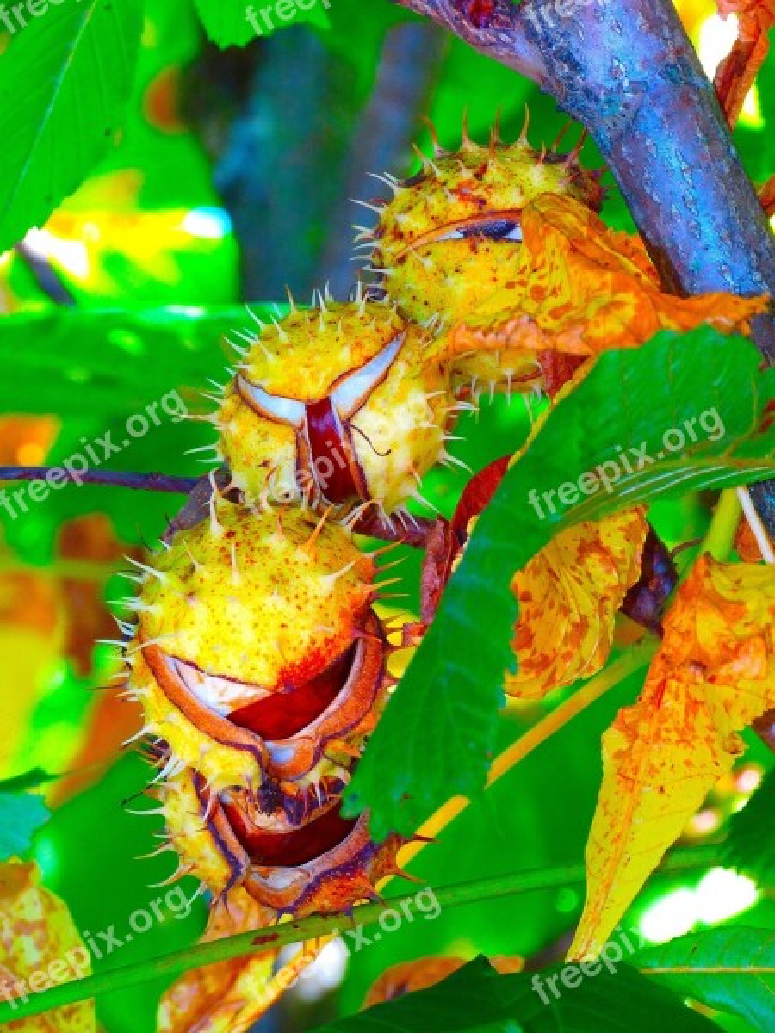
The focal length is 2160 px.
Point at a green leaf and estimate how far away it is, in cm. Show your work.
Pixel: (533, 1006)
Edge pixels: (319, 1030), (708, 1020)
Size in pixels = sqrt((708 - 319)^2 + (1030 - 1020)^2) = 389 px
Real size ≈ 6.6 cm
Distance from the camera = focal length * real size / size in pixels = 2160 * 6.6 / 389 = 36.6 cm
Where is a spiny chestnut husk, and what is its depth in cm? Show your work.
Pixel: (260, 656)
Edge pixels: (243, 508), (278, 825)
Size in pixels = sqrt((278 - 243)^2 + (825 - 508)^2) = 319 px
Real size ≈ 5.6 cm
Distance from the camera = focal length * real size / size in pixels = 2160 * 5.6 / 319 = 37.9 cm
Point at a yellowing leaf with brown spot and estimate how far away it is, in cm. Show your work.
Pixel: (584, 291)
Edge pixels: (484, 298), (763, 302)
Size in pixels = sqrt((763 - 484)^2 + (302 - 298)^2) = 279 px
Real size ≈ 4.5 cm
Distance from the camera = focal length * real size / size in pixels = 2160 * 4.5 / 279 = 34.8 cm
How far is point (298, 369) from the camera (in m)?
0.395
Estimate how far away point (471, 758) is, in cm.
30.6
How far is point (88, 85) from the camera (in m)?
0.445
